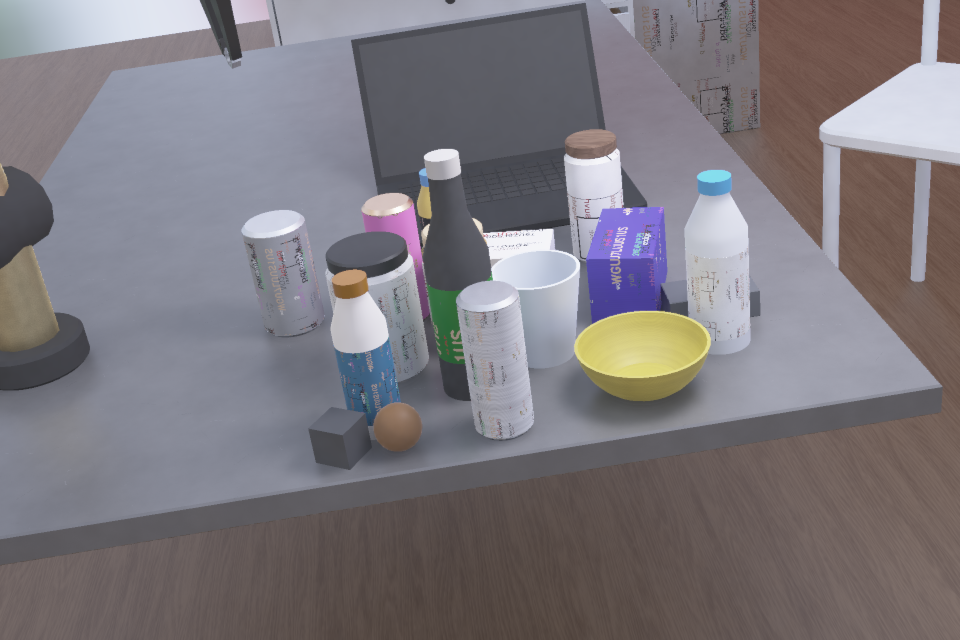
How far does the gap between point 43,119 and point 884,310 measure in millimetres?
3252

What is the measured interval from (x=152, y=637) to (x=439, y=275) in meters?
1.02

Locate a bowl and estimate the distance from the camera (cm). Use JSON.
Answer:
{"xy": [643, 353], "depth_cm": 112.2}

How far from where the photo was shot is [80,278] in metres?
1.48

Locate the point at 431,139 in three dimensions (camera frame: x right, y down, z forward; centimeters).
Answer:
(-6.5, -24.3, 160.2)

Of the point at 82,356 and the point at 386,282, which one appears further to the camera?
the point at 82,356

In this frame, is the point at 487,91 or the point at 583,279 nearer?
the point at 583,279

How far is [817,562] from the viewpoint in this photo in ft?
5.77

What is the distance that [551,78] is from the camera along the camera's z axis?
160.8 centimetres

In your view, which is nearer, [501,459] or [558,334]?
[501,459]

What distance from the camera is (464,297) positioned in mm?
996

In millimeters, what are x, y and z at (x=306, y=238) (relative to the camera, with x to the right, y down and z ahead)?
(-180, -85, 1238)

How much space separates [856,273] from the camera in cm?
254.5

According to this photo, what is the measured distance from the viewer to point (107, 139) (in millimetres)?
1986

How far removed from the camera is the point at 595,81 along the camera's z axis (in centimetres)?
161.3

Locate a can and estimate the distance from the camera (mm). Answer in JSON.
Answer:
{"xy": [495, 359], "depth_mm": 998}

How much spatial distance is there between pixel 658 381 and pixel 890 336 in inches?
9.88

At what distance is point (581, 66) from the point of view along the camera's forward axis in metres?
1.61

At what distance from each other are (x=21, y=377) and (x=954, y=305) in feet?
5.99
